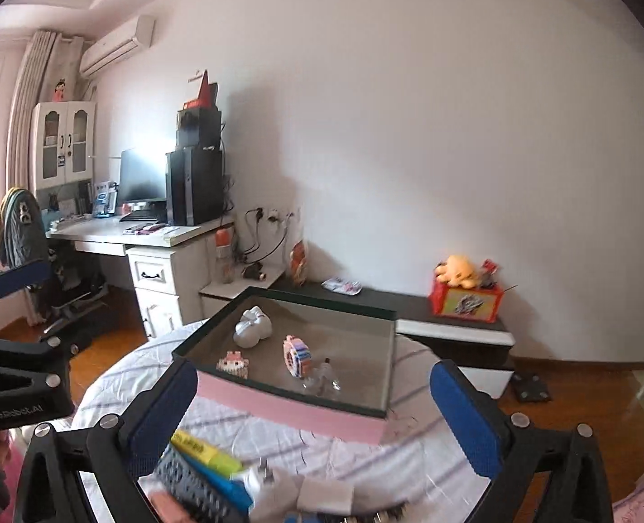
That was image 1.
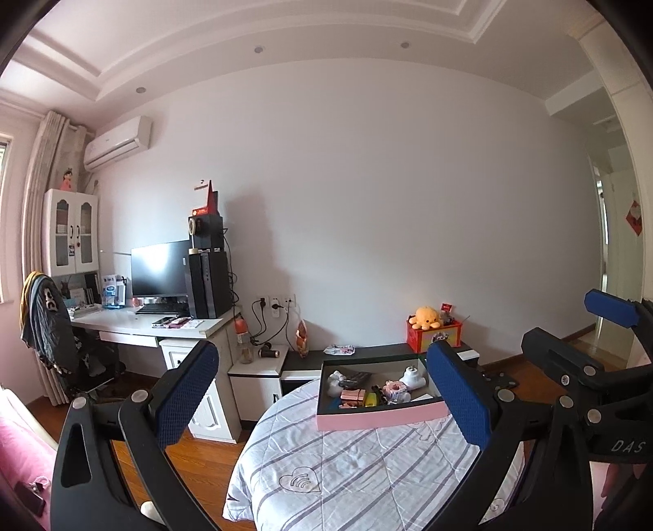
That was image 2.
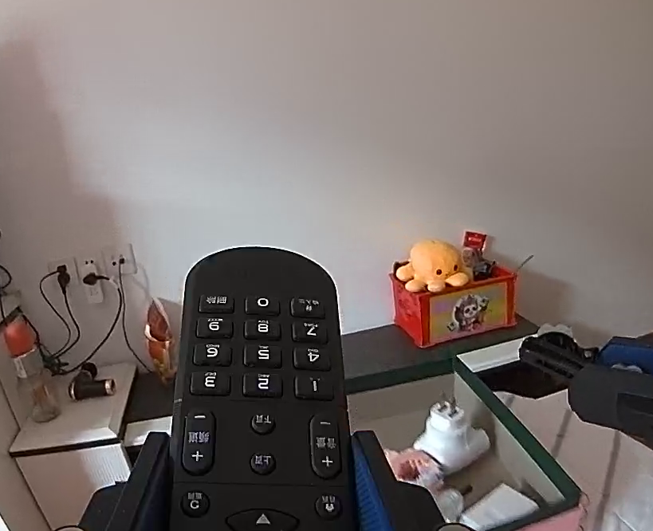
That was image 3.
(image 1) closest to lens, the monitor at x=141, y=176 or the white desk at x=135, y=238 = the white desk
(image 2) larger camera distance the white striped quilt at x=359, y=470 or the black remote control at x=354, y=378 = the black remote control
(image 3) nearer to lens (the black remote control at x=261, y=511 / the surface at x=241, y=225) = the black remote control at x=261, y=511
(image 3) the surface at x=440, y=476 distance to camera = 14.3 inches
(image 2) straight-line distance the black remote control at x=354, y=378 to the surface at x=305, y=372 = 32.0 inches
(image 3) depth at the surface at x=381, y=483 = 3.6 inches
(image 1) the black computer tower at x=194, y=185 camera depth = 45.8 inches
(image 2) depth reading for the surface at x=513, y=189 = 60.6 inches
